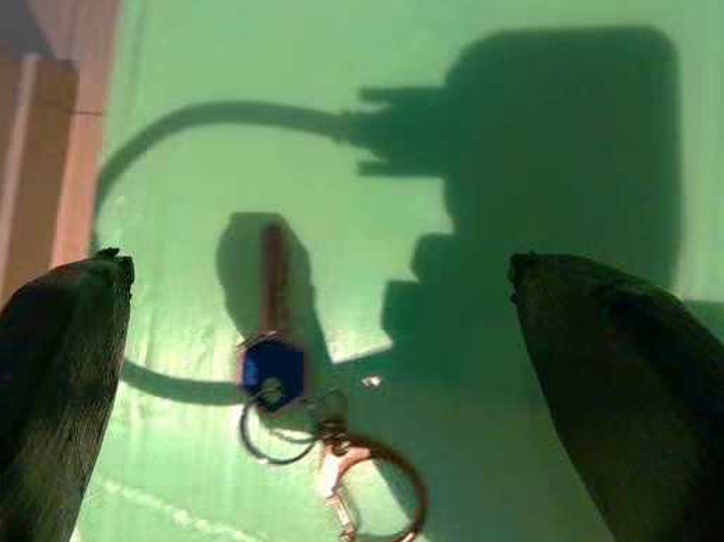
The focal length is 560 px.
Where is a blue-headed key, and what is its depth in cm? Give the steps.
Pixel: (273, 361)
Edge pixels: (273, 224), (273, 412)
Apparent size = 412 - 224 = 188 px
True size ~ 4.5 cm
Distance from the camera = focal length * true size / apparent size = 560 * 4.5 / 188 = 13.4 cm
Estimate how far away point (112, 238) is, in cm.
15.4
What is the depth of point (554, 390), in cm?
8.9
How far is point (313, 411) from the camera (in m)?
0.131
